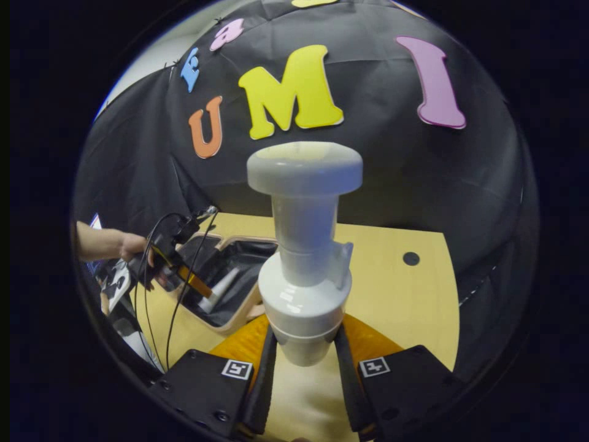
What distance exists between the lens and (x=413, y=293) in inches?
15.90

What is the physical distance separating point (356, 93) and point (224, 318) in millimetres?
779

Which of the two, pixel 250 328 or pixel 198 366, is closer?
pixel 198 366

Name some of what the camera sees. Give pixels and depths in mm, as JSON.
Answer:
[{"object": "white rigid plastic pump bottle", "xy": [304, 258], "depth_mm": 70}]

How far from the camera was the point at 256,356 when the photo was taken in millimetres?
76

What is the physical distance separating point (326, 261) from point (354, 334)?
0.208 ft

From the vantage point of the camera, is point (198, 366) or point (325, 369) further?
point (325, 369)

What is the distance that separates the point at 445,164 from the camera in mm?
453

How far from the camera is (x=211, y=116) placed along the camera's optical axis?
0.663 m

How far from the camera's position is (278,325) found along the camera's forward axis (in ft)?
0.289

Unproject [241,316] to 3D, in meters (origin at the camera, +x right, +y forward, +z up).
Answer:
(-0.120, 0.387, -0.235)

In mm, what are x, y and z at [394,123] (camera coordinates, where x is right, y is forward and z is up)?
(277, 461, 326)

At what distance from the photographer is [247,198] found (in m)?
0.846

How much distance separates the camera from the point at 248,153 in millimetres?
729

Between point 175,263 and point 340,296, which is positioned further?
point 175,263

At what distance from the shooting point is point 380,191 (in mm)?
599

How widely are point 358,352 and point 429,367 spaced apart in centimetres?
4.1

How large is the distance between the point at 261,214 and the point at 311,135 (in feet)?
1.481
